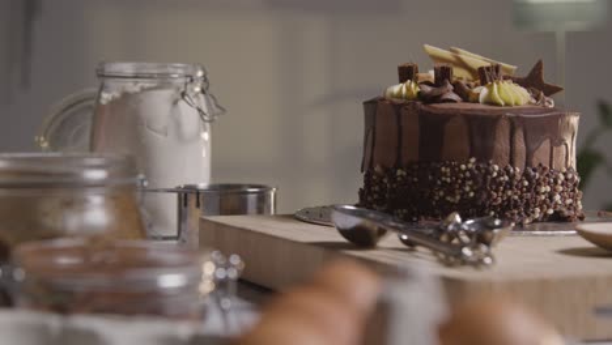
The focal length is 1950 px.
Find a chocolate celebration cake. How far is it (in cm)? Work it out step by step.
Pixel: (470, 145)
Endpoints: (365, 135), (574, 156)
Apparent size = √((574 - 365)² + (156 - 135)²) = 210 px
Physical size ≈ 18.5 cm
Depth = focal length · physical size / apparent size = 1950 · 18.5 / 210 = 171.8 cm
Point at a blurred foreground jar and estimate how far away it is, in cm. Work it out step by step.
Pixel: (110, 279)
Endpoints: (13, 273), (212, 286)
Apparent size = √((212 - 13)² + (286 - 273)²) = 199 px
Physical size ≈ 11.4 cm
Depth = focal length · physical size / apparent size = 1950 · 11.4 / 199 = 111.7 cm
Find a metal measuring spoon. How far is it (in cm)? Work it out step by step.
Pixel: (424, 235)
Endpoints: (332, 220), (500, 239)
Apparent size = √((500 - 332)² + (239 - 220)²) = 169 px
Physical size ≈ 12.8 cm
Depth = focal length · physical size / apparent size = 1950 · 12.8 / 169 = 147.7 cm
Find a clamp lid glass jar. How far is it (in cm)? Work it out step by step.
Pixel: (157, 127)
Endpoints: (140, 63), (175, 233)
Apparent size = √((175 - 140)² + (233 - 63)²) = 174 px
Physical size ≈ 16.4 cm
Depth = focal length · physical size / apparent size = 1950 · 16.4 / 174 = 183.8 cm
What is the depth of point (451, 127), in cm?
169.4
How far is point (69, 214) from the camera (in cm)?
129.8
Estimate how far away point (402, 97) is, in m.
1.766
